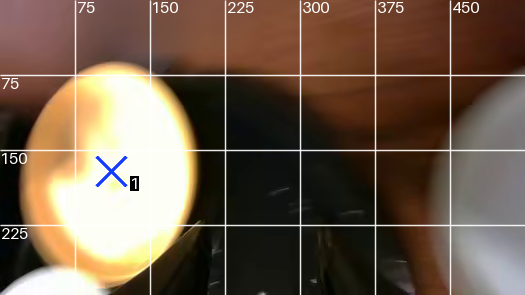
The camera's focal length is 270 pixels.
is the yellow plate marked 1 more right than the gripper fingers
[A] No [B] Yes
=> A
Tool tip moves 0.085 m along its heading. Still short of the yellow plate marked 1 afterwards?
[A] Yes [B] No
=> A
